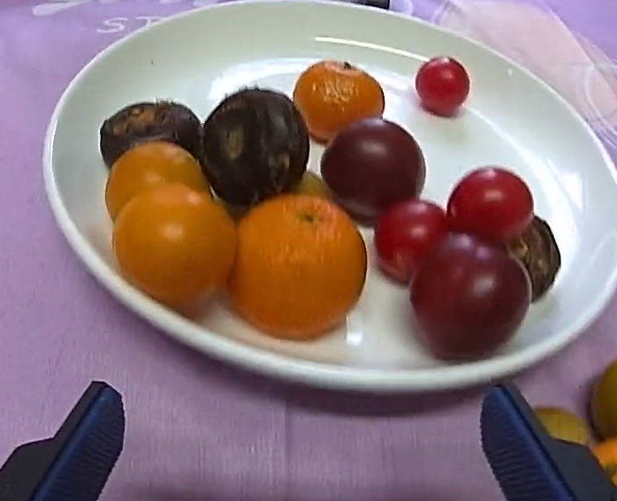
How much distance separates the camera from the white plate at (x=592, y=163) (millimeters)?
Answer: 238 mm
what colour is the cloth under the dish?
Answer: The cloth is light purple.
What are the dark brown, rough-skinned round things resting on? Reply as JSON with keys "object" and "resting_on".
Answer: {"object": "dark brown rough-skinned round things", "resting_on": "white plate"}
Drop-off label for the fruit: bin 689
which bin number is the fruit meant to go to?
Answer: Bin 689
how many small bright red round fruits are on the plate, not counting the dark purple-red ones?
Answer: There are three small bright red fruits.
